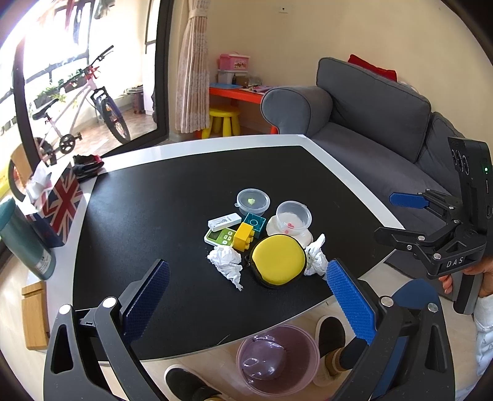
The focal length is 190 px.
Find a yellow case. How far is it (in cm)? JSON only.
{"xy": [277, 259], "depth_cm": 24.7}
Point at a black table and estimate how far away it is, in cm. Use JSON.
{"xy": [154, 222], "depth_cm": 30.8}
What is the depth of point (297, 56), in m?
1.121
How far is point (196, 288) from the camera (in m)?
0.237
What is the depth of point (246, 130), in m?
1.659
